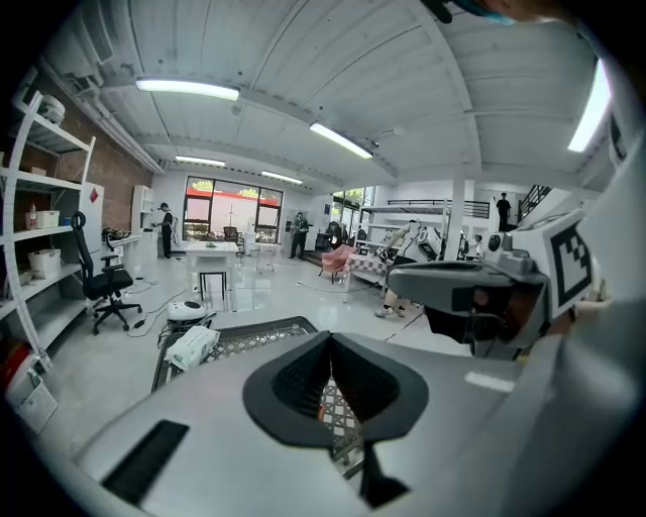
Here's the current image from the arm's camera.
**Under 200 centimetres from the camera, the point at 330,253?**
no

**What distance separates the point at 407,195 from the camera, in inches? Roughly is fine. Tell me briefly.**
The point at 407,195 sits 251 inches from the camera.

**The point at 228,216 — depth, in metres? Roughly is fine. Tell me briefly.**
The camera sees the point at 228,216 at a depth of 4.32 metres.

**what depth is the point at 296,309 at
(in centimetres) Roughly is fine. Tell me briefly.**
Relative to the camera, the point at 296,309 sits at a depth of 207 centimetres.

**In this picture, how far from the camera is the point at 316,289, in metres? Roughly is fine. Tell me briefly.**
The range from the camera to the point at 316,289 is 2.88 metres.

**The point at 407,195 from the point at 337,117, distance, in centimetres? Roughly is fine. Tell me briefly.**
The point at 407,195 and the point at 337,117 sit about 595 centimetres from each other.

